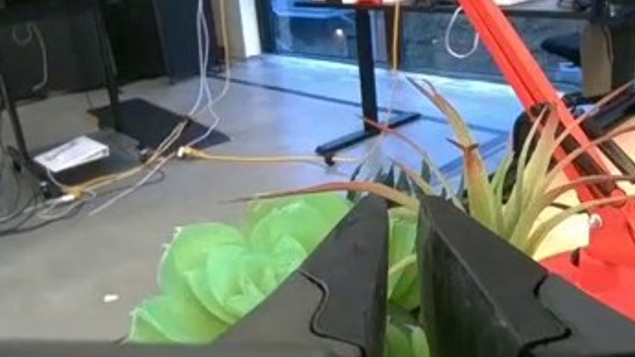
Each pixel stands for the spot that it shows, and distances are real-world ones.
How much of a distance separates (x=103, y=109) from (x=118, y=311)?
7.748 ft

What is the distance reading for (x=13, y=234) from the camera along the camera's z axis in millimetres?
2637

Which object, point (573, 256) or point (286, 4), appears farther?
point (286, 4)

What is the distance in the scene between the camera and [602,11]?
3.717 feet

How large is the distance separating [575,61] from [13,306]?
8.812 ft

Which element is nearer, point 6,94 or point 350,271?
point 350,271

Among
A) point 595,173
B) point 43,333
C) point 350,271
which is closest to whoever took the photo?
point 350,271

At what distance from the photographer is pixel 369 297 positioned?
0.070 m

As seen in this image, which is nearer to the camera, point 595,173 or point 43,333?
point 595,173

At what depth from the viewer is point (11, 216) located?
2.834 m

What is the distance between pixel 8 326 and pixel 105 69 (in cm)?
202.2

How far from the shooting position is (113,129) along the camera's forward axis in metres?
3.762

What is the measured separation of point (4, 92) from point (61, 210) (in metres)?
0.807

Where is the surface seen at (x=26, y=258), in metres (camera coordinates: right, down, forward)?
(-1.152, 0.313, 2.428)

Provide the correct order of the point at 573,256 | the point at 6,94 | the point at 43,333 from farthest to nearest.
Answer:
1. the point at 6,94
2. the point at 43,333
3. the point at 573,256

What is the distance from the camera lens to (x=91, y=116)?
4.057m

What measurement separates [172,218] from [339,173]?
831 millimetres

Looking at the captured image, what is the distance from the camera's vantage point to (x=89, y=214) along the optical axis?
2.775 metres

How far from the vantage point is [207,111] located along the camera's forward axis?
4.153 m

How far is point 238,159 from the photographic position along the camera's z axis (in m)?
3.248

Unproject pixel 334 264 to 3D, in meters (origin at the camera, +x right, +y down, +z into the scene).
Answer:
(0.002, 0.011, 0.079)

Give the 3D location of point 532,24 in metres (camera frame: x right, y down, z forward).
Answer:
(1.206, -0.859, 3.227)

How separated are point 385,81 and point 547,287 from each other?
4091mm
